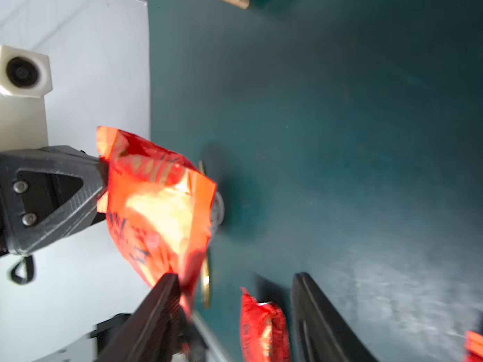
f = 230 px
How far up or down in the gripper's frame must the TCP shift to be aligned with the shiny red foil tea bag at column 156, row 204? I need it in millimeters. 26 millimetres up
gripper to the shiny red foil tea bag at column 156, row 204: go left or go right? left
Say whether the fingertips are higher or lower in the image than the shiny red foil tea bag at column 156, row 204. lower
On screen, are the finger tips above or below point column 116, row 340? above
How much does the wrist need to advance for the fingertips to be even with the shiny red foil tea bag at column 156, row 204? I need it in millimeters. 18 millimetres
